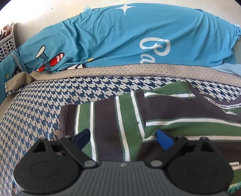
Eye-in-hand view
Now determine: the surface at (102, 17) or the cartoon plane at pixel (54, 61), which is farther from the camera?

The cartoon plane at pixel (54, 61).

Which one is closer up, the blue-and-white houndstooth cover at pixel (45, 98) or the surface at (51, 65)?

The blue-and-white houndstooth cover at pixel (45, 98).

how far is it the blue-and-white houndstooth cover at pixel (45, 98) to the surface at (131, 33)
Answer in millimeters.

283 mm.

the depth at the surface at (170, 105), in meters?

0.173 m.

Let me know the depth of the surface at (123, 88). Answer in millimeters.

237 mm.

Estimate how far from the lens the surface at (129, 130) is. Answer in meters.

0.172 m.

